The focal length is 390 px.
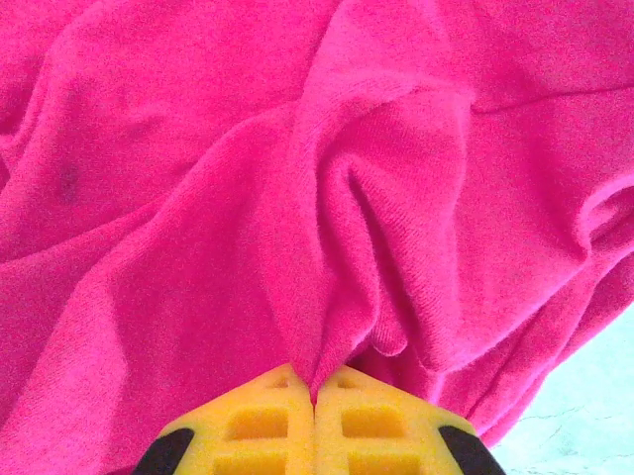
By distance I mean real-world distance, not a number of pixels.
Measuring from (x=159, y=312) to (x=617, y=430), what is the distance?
0.272m

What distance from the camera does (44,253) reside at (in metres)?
0.112

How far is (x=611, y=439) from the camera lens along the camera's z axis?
0.751 ft

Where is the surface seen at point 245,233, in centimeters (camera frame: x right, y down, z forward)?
(-1.9, -0.2, 11.4)

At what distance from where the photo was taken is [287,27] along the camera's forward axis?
0.439 ft

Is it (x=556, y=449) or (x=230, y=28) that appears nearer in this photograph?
(x=230, y=28)

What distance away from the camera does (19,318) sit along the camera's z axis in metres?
0.109

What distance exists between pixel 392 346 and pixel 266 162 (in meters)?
0.060

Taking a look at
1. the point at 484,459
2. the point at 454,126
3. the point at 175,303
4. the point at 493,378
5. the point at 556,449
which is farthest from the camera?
the point at 556,449

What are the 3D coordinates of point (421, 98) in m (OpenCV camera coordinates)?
(0.027, -0.035, 0.096)

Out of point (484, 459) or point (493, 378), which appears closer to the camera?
point (484, 459)

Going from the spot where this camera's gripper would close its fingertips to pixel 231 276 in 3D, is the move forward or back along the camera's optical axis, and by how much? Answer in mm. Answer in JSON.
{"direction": "forward", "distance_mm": 24}

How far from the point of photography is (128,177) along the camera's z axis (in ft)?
0.402

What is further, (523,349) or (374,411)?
(523,349)

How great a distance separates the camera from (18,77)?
119mm

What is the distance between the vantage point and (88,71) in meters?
0.117

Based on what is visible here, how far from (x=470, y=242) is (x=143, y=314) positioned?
0.309 feet

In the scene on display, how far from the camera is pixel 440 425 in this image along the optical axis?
0.063m

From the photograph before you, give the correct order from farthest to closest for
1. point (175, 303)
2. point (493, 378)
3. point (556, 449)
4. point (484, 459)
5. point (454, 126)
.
point (556, 449)
point (493, 378)
point (175, 303)
point (454, 126)
point (484, 459)

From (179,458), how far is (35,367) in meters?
0.080

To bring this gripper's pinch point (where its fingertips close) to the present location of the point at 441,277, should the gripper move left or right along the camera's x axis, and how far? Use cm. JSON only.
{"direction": "right", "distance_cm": 2.9}

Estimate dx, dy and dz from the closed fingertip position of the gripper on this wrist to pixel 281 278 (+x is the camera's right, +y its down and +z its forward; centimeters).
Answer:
(-0.8, -2.6, 0.1)

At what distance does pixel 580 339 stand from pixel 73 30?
215mm

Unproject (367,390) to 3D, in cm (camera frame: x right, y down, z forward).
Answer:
(1.1, 3.0, 7.6)

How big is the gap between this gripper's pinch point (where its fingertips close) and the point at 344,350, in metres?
0.017

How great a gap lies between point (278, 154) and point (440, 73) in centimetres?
5.5

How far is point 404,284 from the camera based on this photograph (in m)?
0.088
